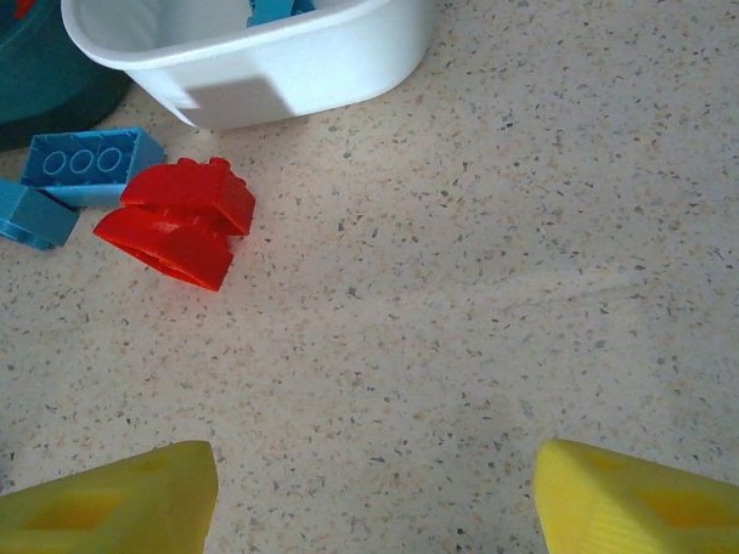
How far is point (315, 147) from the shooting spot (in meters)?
0.231

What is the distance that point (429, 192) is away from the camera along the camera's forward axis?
211mm

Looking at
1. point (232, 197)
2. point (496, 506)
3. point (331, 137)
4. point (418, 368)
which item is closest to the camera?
point (496, 506)

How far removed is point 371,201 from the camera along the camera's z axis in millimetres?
216

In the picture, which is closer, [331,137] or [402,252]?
[402,252]

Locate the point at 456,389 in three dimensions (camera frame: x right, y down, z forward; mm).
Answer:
(33, 43, 182)

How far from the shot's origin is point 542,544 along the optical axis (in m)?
0.160

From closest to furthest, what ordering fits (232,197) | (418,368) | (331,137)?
(418,368) < (232,197) < (331,137)

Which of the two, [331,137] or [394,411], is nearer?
[394,411]

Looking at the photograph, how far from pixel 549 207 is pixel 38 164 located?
0.246 metres

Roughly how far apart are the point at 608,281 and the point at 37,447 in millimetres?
256

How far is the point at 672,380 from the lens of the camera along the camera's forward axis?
0.551 ft

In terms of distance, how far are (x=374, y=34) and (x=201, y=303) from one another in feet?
0.445

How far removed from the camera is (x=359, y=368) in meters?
0.192

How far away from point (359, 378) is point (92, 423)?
123mm

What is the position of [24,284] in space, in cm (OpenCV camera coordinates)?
(-17.7, 0.4, 24.1)

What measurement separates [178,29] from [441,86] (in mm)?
154

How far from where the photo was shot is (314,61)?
0.193 meters

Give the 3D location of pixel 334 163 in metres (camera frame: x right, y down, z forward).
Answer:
(-0.016, -0.054, 0.226)

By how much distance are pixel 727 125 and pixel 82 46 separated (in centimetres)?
26.3

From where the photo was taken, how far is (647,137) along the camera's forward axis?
199 mm

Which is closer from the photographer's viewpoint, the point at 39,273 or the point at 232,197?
the point at 232,197

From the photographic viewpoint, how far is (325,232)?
215 mm
